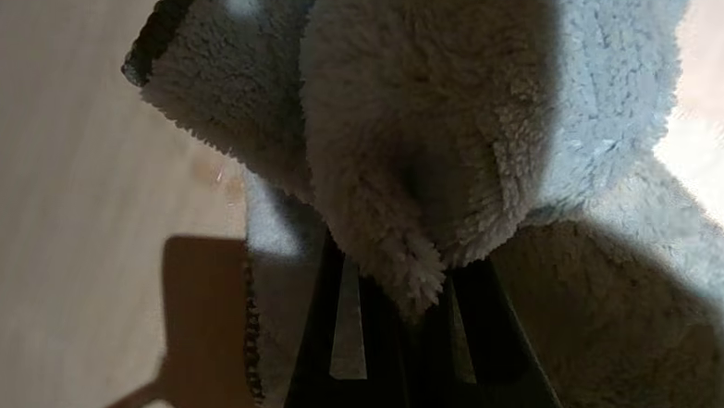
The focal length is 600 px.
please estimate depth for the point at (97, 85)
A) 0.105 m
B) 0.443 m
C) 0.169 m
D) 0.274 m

C) 0.169 m

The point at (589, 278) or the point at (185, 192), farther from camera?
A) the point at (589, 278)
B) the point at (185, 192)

B) the point at (185, 192)

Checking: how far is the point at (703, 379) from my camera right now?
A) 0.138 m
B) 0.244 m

A) 0.138 m

